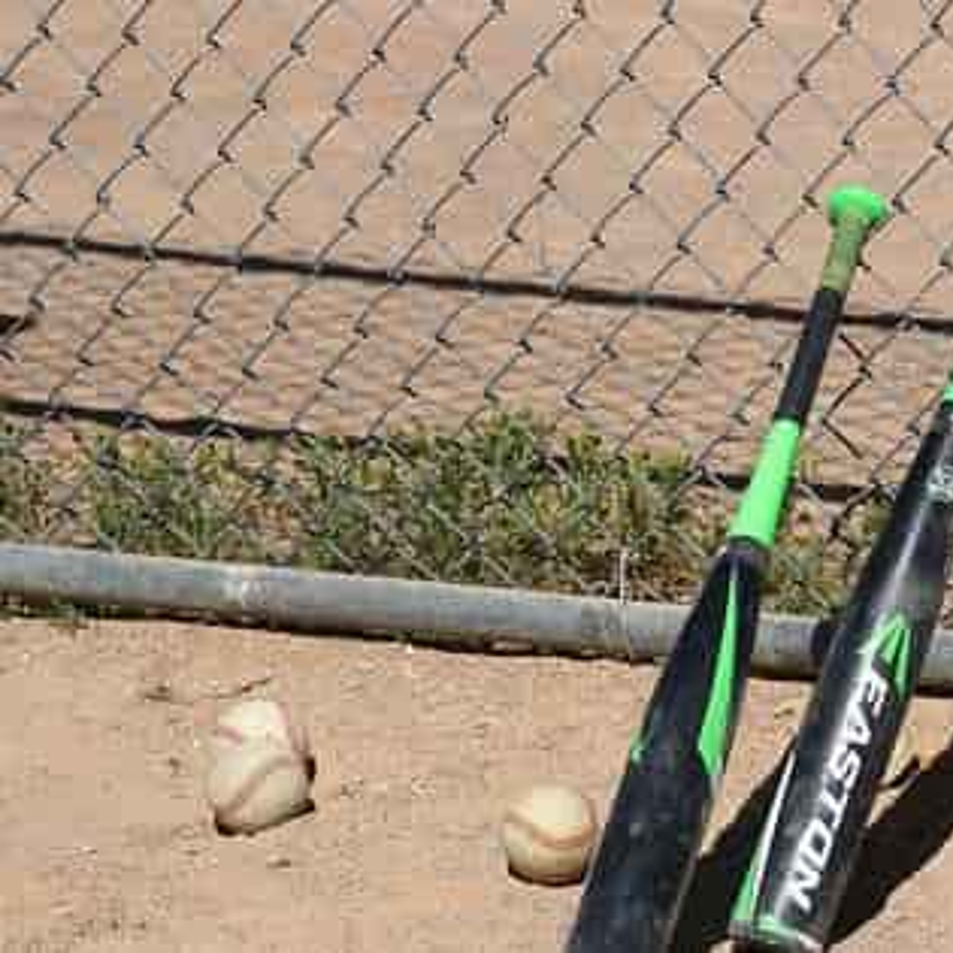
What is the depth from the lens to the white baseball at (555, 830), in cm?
679.3
